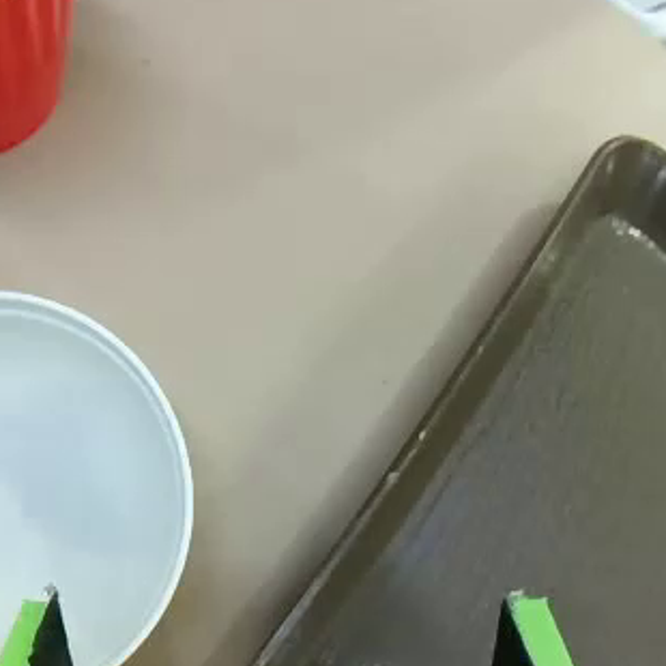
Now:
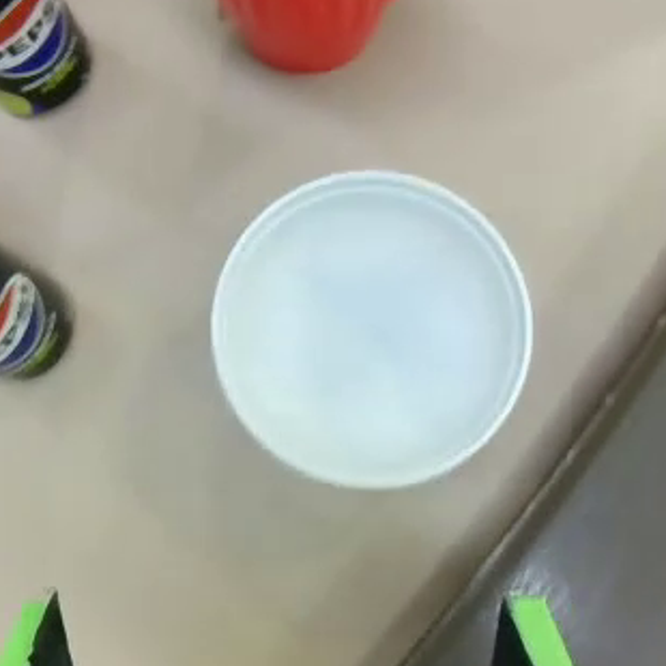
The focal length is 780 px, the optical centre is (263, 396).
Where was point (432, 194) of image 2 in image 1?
[67, 317]
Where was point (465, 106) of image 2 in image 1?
[158, 196]
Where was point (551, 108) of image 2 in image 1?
[271, 195]
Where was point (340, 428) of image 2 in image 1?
out of view
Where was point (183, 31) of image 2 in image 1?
out of view
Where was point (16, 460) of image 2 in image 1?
out of view
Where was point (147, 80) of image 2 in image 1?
out of view
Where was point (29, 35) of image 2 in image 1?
out of view
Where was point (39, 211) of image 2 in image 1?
out of view
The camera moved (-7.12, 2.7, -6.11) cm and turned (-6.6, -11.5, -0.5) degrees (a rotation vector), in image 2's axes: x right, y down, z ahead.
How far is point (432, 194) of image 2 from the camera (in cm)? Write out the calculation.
Match in image 1: (67, 317)
Lens distortion: too large to triangulate
Depth ≈ 26.8 cm
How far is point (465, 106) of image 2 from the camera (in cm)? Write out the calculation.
Match in image 1: (158, 196)
Lens distortion: too large to triangulate
Depth ≈ 31.7 cm
